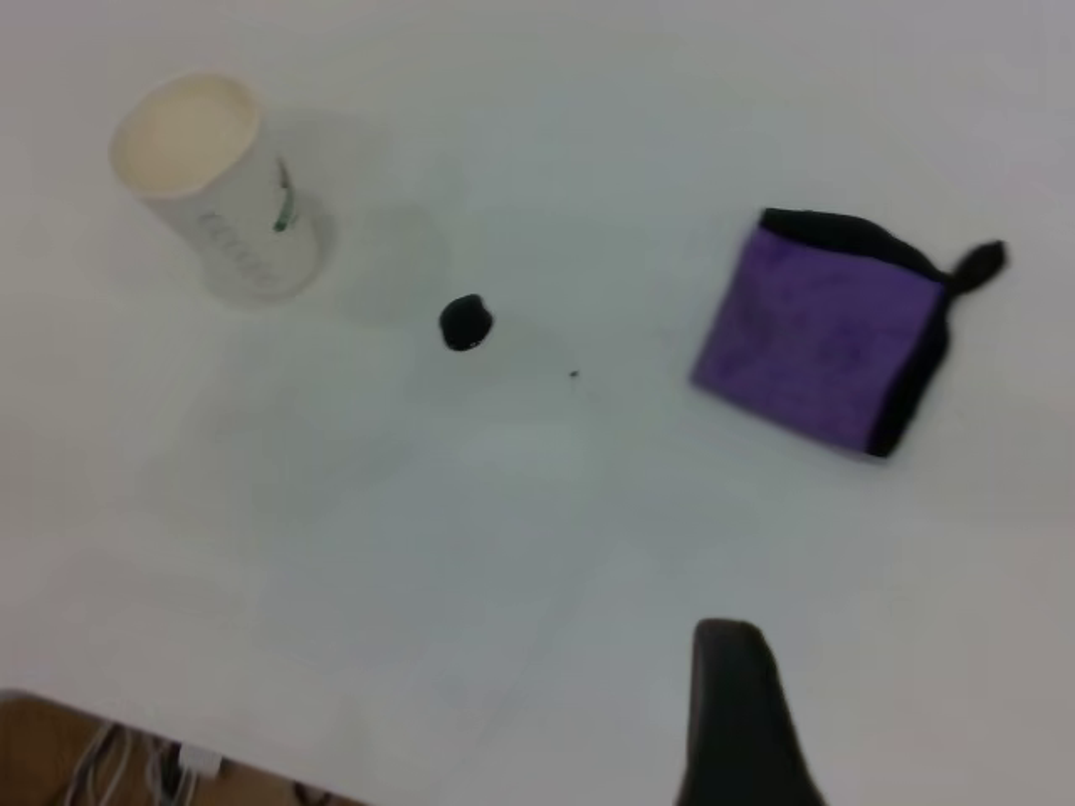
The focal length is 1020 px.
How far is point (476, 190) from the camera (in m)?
0.638
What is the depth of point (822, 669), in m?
0.470
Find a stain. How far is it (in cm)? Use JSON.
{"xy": [466, 323], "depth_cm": 59.5}
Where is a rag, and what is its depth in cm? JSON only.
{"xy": [825, 336], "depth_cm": 54.0}
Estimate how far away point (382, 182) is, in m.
0.656
